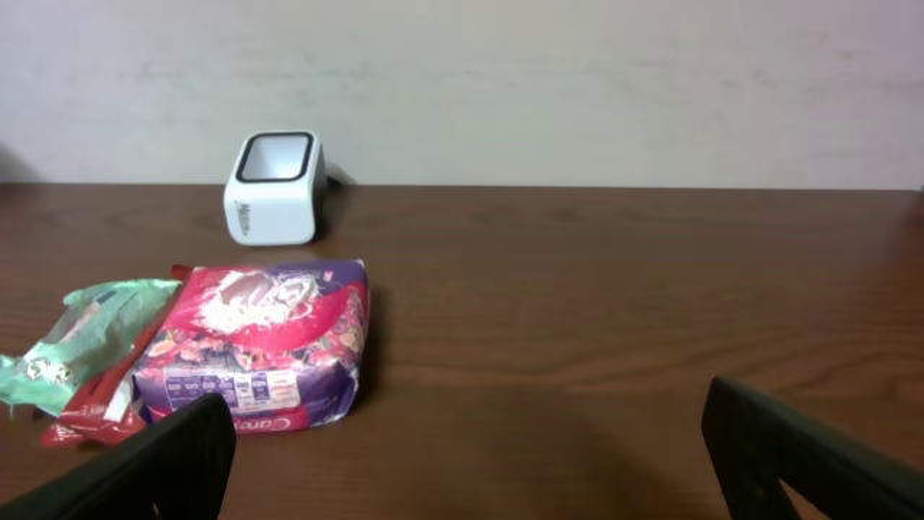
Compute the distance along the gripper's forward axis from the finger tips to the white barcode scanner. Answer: The axial distance from the jaws to the white barcode scanner is 37.5cm.
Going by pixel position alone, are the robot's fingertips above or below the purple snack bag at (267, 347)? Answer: In the photo, the robot's fingertips are below the purple snack bag at (267, 347).
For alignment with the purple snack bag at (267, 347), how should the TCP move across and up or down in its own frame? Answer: To center the purple snack bag at (267, 347) on the tool axis, the gripper moves 11.2cm to the left and 9.0cm down.
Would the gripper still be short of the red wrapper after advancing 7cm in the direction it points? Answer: Yes.
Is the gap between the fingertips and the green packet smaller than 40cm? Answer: Yes.
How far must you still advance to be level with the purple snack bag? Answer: The forward distance from the fingertips along the gripper's pointing direction to the purple snack bag is 15.5cm.
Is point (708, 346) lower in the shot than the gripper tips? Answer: No.
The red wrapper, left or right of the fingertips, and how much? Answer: Laterally, the red wrapper lies away from the gripper tips by 21.0cm to the left.
